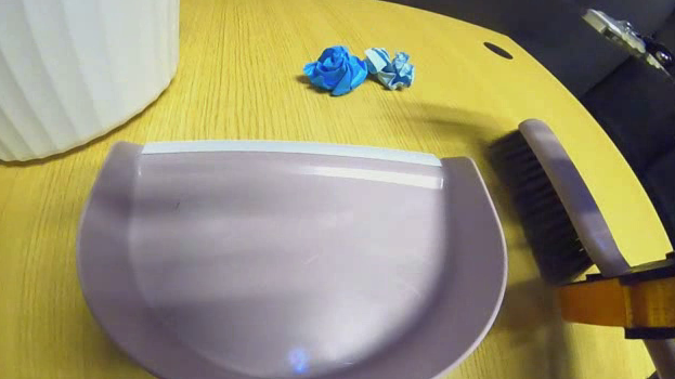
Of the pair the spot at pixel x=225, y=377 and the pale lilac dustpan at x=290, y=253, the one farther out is the pale lilac dustpan at x=290, y=253.
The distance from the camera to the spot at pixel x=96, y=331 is 12.6 cm.
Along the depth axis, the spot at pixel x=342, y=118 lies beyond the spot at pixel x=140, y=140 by 5.2 cm.
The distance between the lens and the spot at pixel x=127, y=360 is 12.2 cm.
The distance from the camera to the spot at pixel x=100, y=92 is 17.0 cm.
